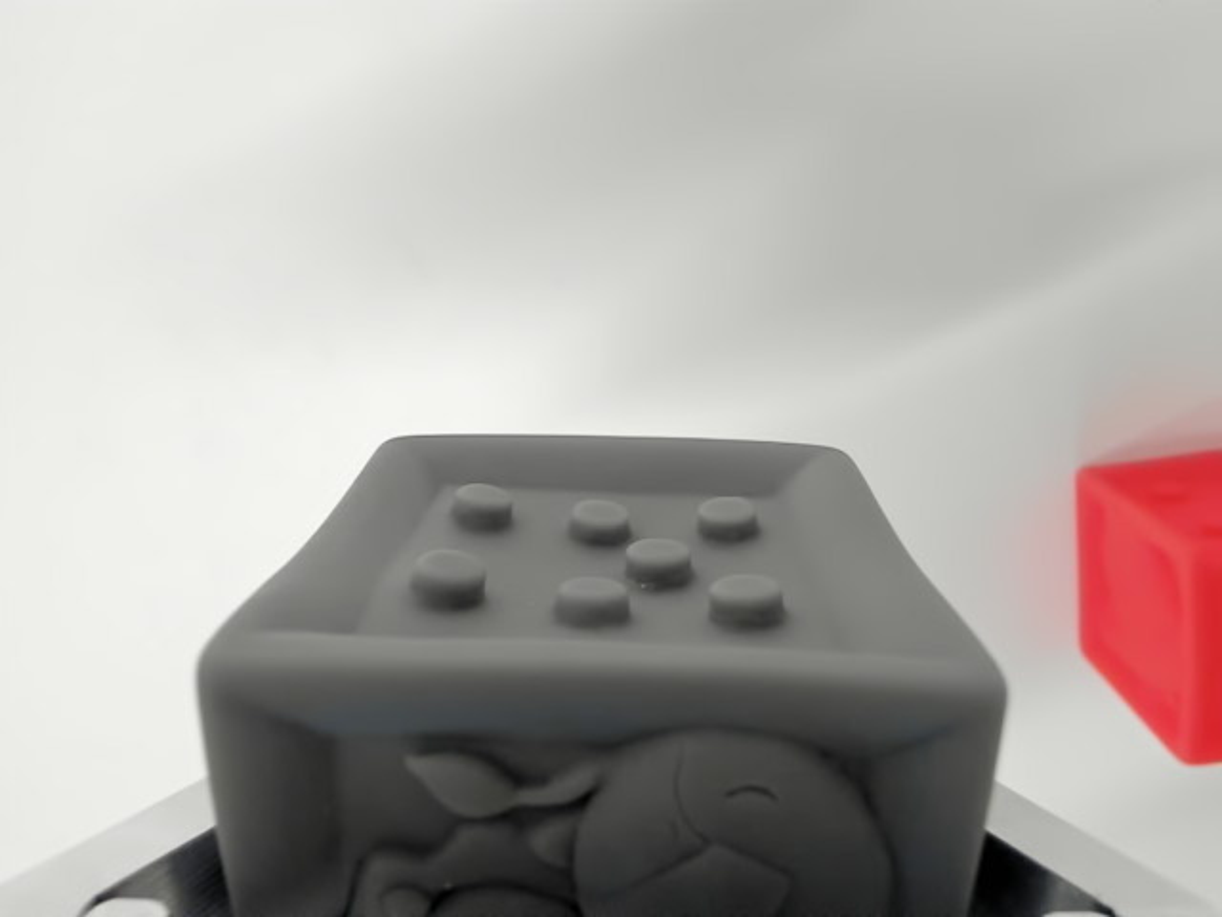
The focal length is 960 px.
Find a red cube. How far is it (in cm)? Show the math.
Location: (1148, 514)
Edges: (1149, 461), (1149, 726)
Apparent size = 726 - 461 = 265 px
Actual size ≈ 6.5 cm
Distance from the camera = focal length · actual size / apparent size = 960 · 6.5 / 265 = 23.5 cm
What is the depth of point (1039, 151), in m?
0.23
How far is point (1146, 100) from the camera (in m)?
0.22
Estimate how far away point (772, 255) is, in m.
0.24
